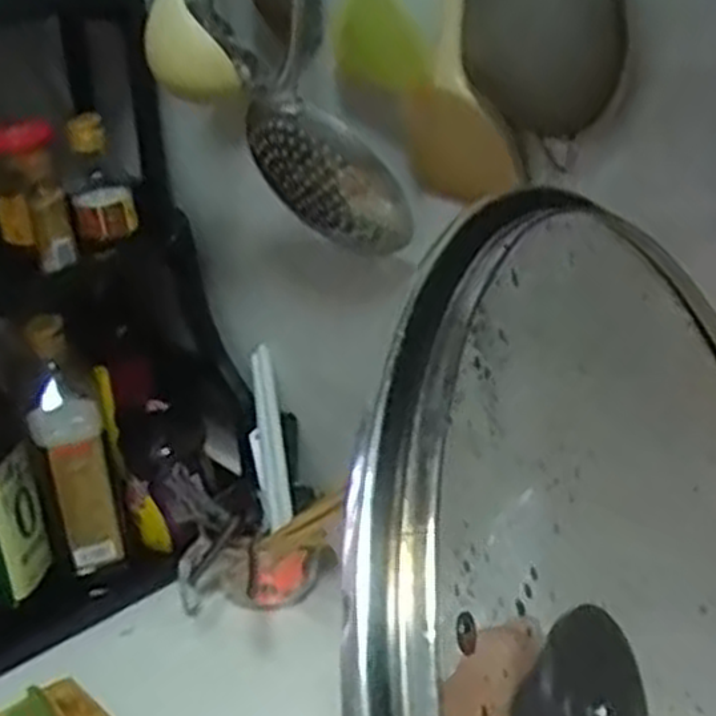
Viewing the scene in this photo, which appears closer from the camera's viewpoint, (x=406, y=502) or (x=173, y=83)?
(x=406, y=502)

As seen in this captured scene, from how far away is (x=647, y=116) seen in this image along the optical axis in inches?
24.50

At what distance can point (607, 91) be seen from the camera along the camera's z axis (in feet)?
2.08

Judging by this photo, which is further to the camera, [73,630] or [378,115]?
[73,630]

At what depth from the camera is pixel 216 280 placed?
100.3 cm

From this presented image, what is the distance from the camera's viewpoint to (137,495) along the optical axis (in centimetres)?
101.7

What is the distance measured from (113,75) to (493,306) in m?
0.75

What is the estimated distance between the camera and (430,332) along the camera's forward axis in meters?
0.25

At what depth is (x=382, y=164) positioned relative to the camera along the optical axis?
77.4cm

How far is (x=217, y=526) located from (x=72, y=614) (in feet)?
0.50

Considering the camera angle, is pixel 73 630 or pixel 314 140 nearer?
pixel 314 140

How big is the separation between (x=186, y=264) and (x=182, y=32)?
30.7 cm

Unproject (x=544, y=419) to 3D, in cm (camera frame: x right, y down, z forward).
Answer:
(6.0, 2.0, 34.1)

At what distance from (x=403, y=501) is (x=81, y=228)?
76.8cm

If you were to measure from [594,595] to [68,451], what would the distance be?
511 mm

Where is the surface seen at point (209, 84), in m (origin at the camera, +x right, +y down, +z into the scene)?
(-0.105, -0.191, 0.759)

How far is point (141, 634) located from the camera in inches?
37.73

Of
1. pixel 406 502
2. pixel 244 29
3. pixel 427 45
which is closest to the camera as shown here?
pixel 406 502

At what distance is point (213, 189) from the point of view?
98.3 cm

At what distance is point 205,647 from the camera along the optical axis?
3.248ft

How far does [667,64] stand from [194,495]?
565 mm

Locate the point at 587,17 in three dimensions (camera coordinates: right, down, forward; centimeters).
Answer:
(13.1, -19.4, 62.5)

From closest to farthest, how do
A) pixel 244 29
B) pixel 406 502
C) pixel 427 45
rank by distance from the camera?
pixel 406 502, pixel 427 45, pixel 244 29
